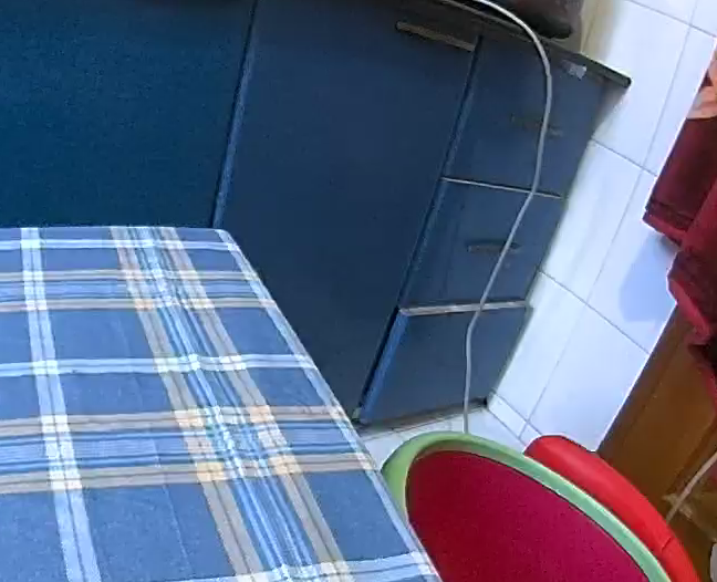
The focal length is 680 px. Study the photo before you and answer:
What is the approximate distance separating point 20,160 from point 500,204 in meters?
0.797

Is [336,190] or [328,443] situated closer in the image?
[328,443]

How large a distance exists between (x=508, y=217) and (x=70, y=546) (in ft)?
3.527

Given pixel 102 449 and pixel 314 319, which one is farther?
pixel 314 319

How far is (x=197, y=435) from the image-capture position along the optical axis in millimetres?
322

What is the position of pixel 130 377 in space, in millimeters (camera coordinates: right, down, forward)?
(-120, 45, 346)

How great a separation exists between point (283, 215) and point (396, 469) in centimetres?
53.1

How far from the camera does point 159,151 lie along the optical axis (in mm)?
729

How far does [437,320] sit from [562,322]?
0.312m

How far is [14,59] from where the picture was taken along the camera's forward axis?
574 mm

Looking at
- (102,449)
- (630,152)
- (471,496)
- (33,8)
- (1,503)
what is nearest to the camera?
(1,503)

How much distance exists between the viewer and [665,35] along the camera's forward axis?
1.121 m

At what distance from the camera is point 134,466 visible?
11.37 inches

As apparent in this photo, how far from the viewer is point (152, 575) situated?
0.239m

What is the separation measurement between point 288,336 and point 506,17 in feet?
2.561

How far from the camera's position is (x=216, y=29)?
0.701m

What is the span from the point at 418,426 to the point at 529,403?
267mm

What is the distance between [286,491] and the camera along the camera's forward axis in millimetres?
304

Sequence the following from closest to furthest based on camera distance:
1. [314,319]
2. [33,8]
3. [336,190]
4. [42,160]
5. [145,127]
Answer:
[33,8] → [42,160] → [145,127] → [336,190] → [314,319]

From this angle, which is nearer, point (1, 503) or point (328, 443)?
point (1, 503)

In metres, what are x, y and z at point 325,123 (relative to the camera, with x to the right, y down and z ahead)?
(-0.032, -0.214, 0.857)

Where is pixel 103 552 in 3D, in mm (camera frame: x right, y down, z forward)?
(-99, 102, 241)

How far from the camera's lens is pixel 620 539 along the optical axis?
0.489 metres
